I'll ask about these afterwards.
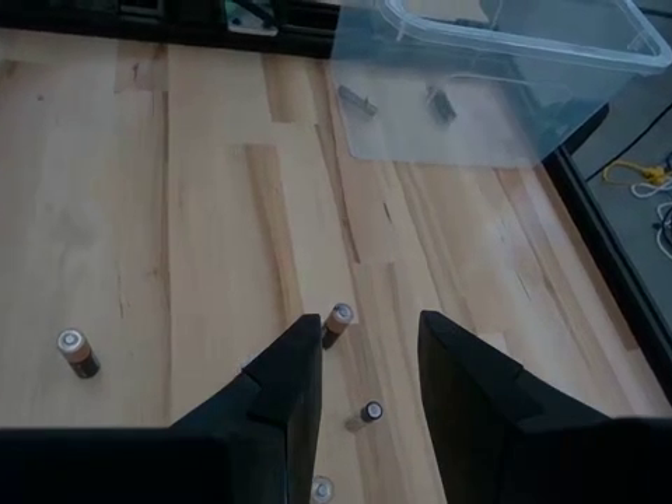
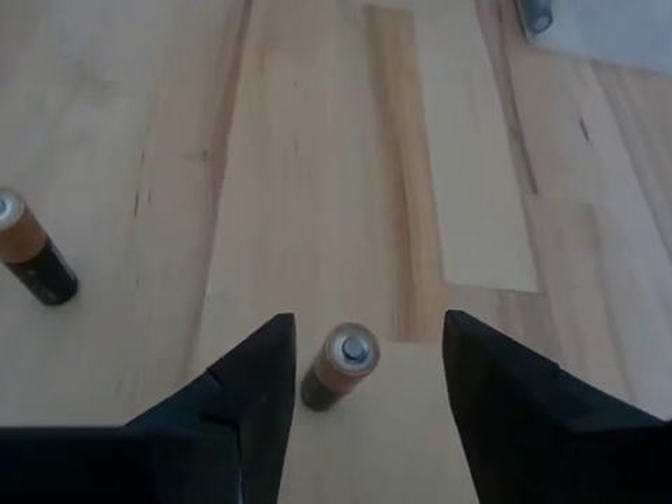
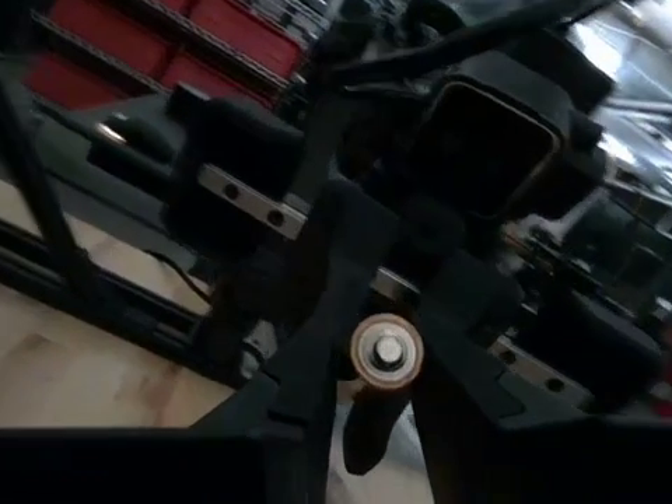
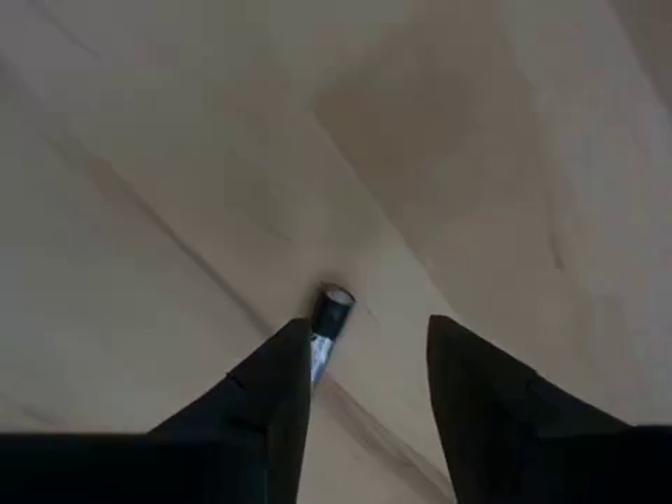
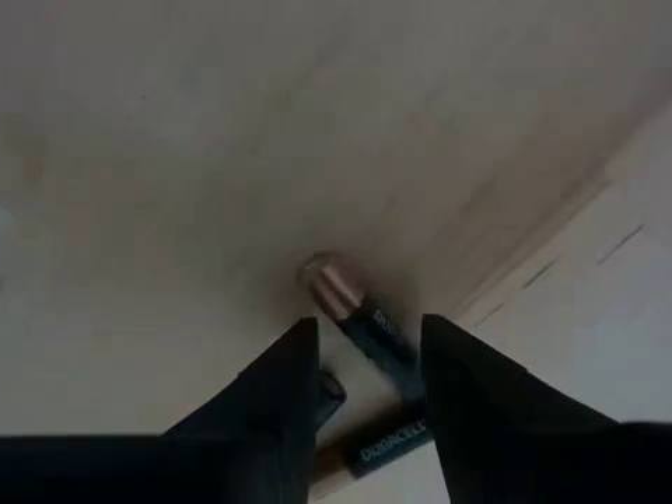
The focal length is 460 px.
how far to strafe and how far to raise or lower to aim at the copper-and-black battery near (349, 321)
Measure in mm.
left 3; up 5

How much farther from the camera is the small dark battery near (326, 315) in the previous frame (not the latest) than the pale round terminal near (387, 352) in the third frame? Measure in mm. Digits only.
43

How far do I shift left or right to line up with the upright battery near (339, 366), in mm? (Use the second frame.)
left 5

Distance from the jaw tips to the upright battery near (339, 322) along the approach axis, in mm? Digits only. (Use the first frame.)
155

